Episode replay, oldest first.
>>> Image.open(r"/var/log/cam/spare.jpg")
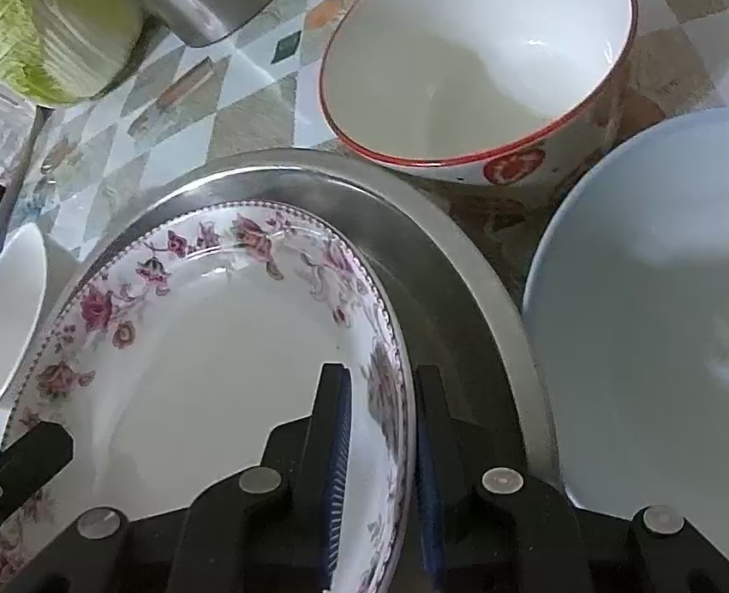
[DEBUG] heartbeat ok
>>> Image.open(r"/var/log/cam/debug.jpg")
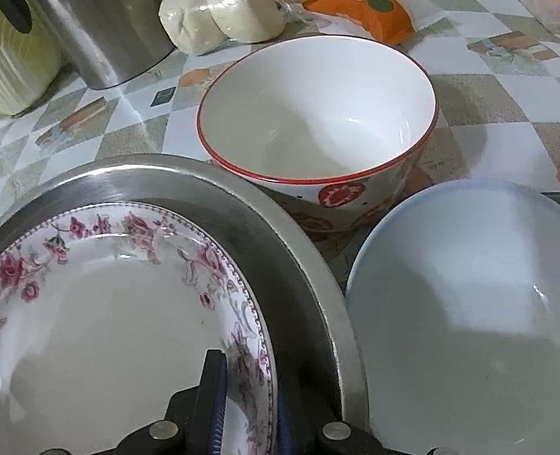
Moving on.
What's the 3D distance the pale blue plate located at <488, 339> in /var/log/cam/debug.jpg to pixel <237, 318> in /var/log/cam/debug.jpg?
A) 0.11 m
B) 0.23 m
A) 0.11 m
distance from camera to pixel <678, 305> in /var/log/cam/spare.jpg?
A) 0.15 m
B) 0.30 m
A) 0.15 m
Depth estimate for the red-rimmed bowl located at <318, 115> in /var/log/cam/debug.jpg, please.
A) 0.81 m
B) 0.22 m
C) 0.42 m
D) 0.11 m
B) 0.22 m
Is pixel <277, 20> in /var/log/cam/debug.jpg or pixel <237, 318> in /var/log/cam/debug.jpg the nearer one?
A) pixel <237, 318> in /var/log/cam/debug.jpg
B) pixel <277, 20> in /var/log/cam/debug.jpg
A) pixel <237, 318> in /var/log/cam/debug.jpg
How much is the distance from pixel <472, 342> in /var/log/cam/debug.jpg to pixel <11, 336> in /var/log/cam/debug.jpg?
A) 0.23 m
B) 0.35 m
A) 0.23 m
